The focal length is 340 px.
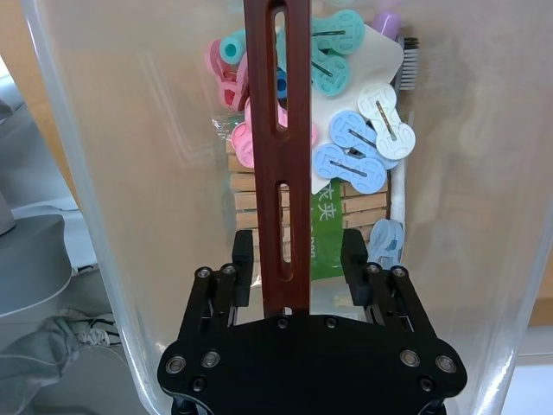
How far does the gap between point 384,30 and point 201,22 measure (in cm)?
13.3

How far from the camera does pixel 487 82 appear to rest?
24.2 centimetres

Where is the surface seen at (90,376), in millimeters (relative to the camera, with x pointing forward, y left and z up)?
(1236, 680, -621)

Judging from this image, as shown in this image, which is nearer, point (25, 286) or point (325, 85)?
point (325, 85)

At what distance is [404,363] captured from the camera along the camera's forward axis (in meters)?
0.107

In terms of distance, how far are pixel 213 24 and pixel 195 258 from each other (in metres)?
0.213

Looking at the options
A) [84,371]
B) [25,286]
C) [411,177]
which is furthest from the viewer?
[84,371]

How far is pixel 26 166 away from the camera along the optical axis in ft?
1.572

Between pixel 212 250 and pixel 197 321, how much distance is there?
0.212 m

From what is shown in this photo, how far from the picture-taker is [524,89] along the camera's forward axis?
0.239 metres

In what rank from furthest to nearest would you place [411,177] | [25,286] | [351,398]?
[25,286]
[411,177]
[351,398]

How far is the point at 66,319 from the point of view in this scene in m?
1.072

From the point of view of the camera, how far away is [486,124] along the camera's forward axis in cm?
25.3

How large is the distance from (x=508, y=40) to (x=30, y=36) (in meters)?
0.380

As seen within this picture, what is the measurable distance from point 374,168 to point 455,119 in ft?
0.271

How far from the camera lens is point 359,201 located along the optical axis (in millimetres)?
275

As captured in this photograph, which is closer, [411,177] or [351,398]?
[351,398]

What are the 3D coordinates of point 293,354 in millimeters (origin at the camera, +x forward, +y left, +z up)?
(111, -6, -48)

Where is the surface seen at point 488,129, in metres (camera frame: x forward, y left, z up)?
(0.254, -0.161, 0.059)

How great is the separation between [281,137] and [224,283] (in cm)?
6.8

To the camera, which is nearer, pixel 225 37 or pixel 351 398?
pixel 351 398

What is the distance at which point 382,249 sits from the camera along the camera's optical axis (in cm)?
27.3

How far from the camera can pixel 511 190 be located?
0.879 ft
